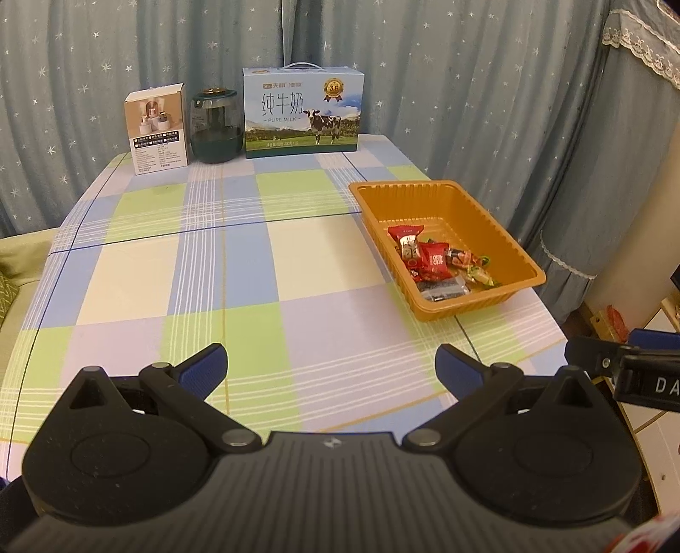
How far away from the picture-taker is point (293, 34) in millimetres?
659

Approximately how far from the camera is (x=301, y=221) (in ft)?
1.724

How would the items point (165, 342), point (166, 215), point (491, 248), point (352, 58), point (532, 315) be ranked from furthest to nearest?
point (352, 58) → point (166, 215) → point (491, 248) → point (532, 315) → point (165, 342)

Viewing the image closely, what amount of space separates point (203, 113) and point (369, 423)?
2.160ft

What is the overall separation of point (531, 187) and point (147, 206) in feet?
4.964

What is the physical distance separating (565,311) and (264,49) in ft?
5.403

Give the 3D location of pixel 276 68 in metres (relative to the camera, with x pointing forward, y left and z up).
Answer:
(0.635, 0.129, 0.475)

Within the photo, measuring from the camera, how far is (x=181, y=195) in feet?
1.840

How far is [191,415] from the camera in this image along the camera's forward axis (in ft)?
0.215

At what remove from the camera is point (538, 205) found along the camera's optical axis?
4.147 ft

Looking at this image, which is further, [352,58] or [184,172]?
[352,58]

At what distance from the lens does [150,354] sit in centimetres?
31.9

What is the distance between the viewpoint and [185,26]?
23.31 inches

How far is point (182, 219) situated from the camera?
508mm

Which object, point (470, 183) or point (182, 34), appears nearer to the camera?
point (182, 34)

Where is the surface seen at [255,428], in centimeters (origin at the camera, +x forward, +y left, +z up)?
(27.6, 7.4, -15.5)

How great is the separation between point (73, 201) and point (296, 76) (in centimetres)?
83.7

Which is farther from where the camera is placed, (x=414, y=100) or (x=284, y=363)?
(x=414, y=100)

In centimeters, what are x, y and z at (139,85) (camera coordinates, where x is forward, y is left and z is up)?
(64.8, 53.2, 50.8)

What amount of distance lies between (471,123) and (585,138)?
53.5 cm

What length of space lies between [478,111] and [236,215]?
1012 millimetres

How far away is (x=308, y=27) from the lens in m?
0.699

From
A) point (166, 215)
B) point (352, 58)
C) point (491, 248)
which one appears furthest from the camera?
point (352, 58)
